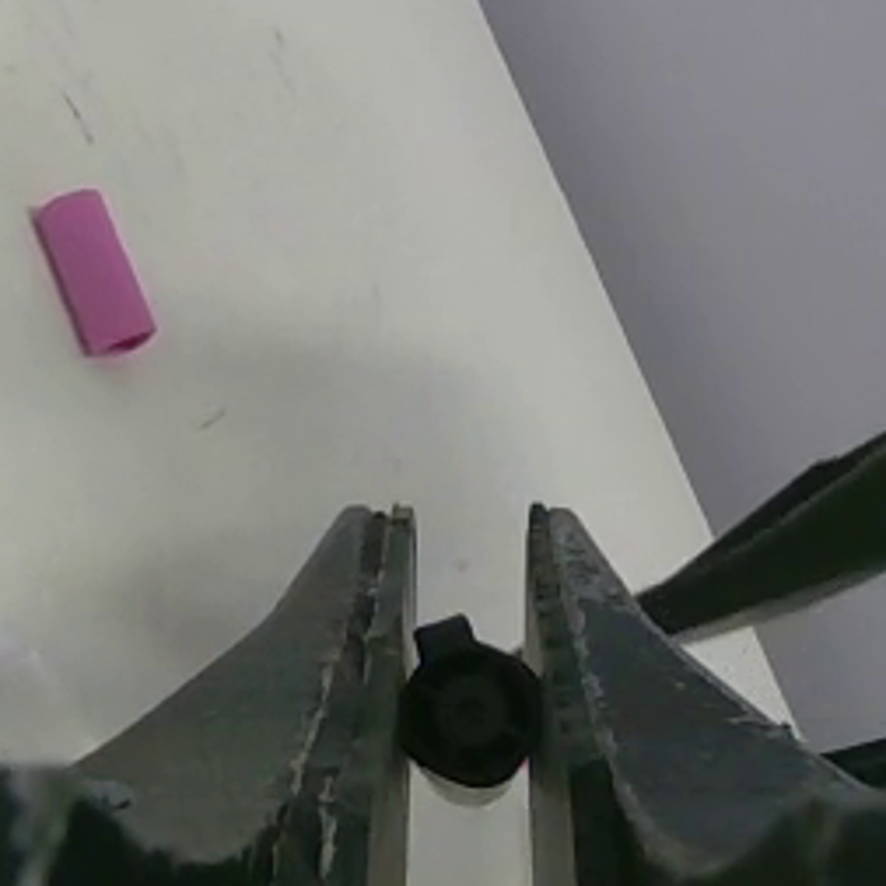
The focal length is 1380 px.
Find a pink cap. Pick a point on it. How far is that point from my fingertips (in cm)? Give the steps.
Where the fingertips would meet: at (475, 541), depth ≈ 14.9 cm
Pink cap: at (96, 274), depth ≈ 25.3 cm
Ahead = object depth - fingertip depth = 25.3 - 14.9 = 10.4 cm
Right of the fingertips ≈ -7.0 cm
Down from the fingertips ≈ -3.6 cm
Total distance = √(ahead² + right² + down²) = √(10.4² + (-7.0)² + (-3.6)²) = 13.0 cm
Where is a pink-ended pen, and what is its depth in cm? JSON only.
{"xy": [8, 695], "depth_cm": 19.8}
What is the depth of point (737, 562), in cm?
18.7
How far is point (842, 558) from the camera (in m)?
0.18
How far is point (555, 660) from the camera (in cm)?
10.0
